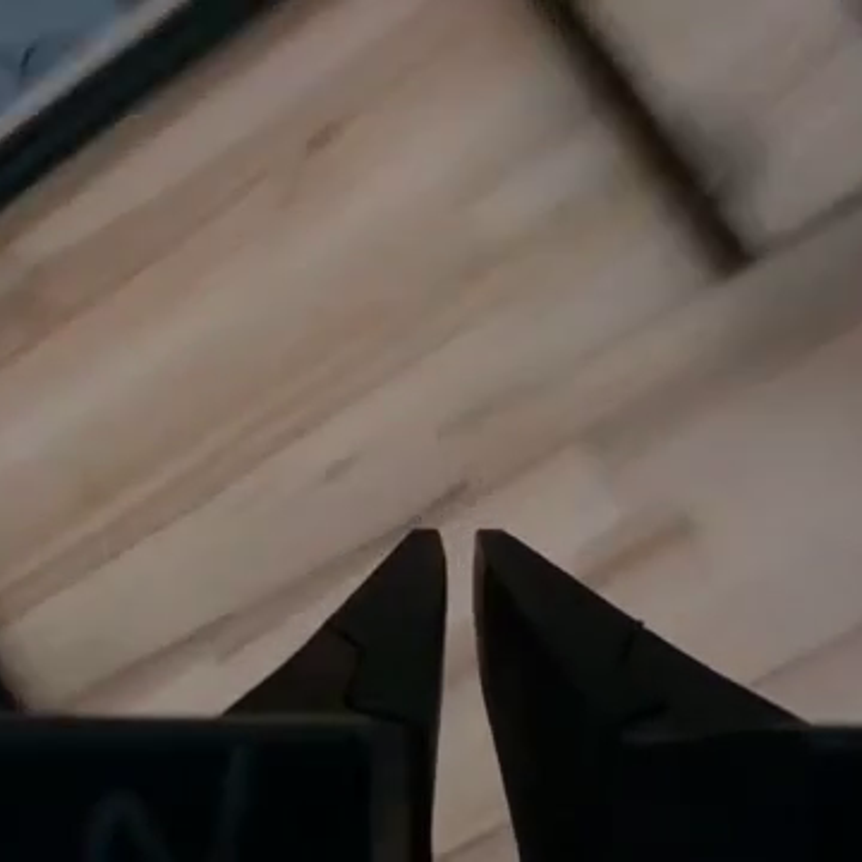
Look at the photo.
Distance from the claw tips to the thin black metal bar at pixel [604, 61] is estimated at 30 cm.
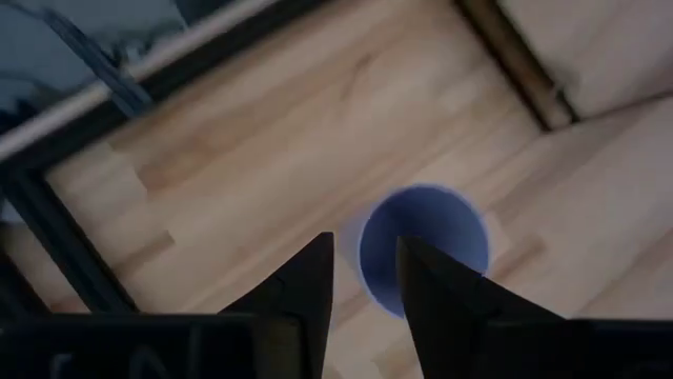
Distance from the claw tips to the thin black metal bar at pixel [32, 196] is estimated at 29 cm.
